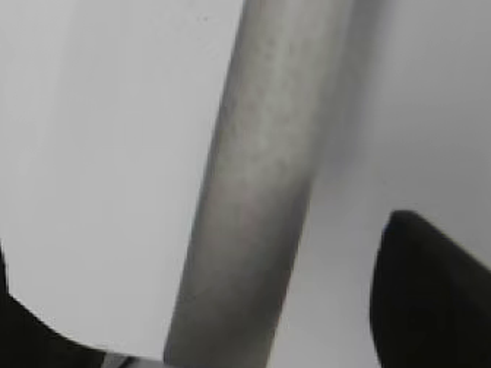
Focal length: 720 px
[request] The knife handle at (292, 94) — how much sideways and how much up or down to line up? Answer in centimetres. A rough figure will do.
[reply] right 2 cm and up 3 cm
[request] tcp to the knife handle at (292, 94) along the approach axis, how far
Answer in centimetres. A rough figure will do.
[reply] ~1 cm
